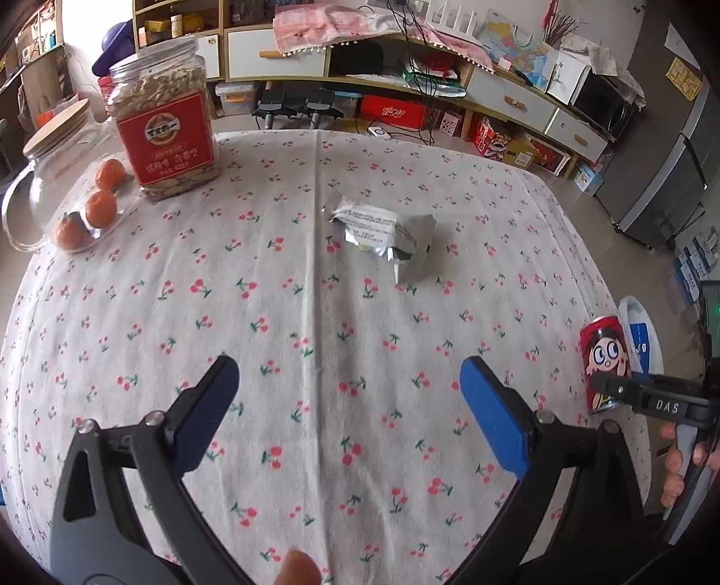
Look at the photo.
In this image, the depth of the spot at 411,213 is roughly 25.7 cm.
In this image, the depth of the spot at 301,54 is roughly 71.9 cm.
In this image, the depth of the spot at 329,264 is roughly 20.9 cm.
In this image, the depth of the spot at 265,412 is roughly 14.6 cm.
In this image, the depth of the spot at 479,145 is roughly 104.2 cm.
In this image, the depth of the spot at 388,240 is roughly 19.2 cm.
